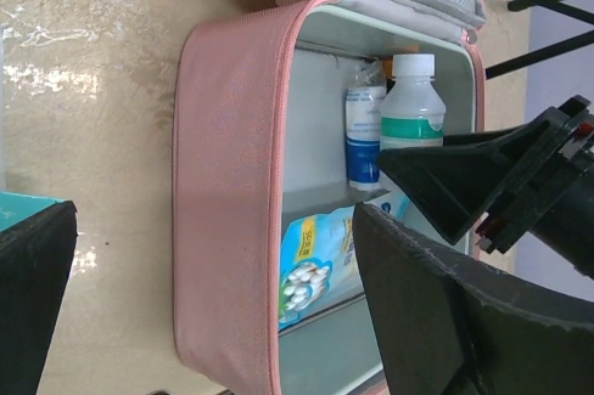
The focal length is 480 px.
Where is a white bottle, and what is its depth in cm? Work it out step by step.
Location: (414, 107)
Opposite edges: (413, 54), (413, 146)
Apparent size = 146 - 54 = 92 px
Actual size ~ 6.6 cm
Distance from the camera = focal length * actual size / apparent size = 480 * 6.6 / 92 = 34.4 cm
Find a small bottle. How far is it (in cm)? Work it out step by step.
Location: (365, 95)
Opposite edges: (365, 63), (365, 191)
Apparent size = 191 - 63 = 128 px
Actual size ~ 10.1 cm
Distance from the camera = focal length * actual size / apparent size = 480 * 10.1 / 128 = 37.9 cm
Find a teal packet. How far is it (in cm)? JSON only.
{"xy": [319, 269], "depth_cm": 33.0}
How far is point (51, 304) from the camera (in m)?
0.127
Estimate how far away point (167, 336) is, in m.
0.278
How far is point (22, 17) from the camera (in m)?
0.213
